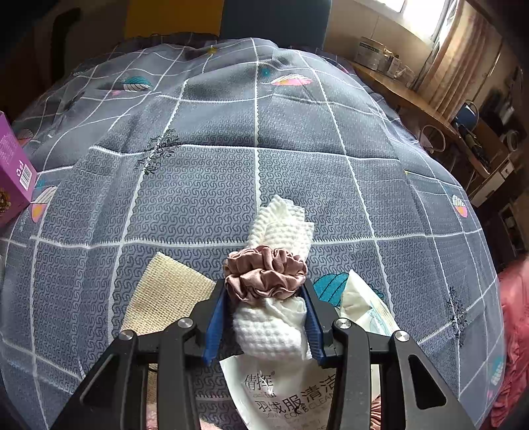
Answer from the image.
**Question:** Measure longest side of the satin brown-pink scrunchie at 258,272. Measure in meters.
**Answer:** ~0.045 m

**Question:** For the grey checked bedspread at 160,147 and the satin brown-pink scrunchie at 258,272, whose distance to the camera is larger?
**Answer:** the grey checked bedspread

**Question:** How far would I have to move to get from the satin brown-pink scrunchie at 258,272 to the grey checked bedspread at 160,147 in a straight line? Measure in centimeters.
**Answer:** ~16.6 cm

